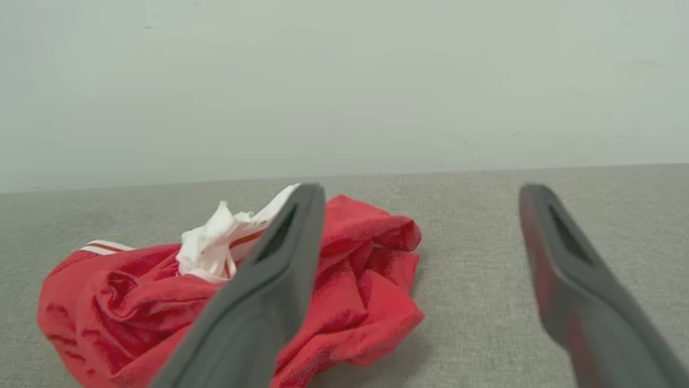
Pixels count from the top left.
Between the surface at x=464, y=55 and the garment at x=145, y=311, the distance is 0.500 metres.
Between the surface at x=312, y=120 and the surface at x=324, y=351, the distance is 0.493 metres.
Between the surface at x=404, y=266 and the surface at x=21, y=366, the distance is 0.246 metres.
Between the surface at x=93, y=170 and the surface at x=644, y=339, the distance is 0.860 metres.
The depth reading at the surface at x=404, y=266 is 0.324 metres.
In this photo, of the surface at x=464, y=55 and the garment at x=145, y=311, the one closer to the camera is the garment at x=145, y=311.
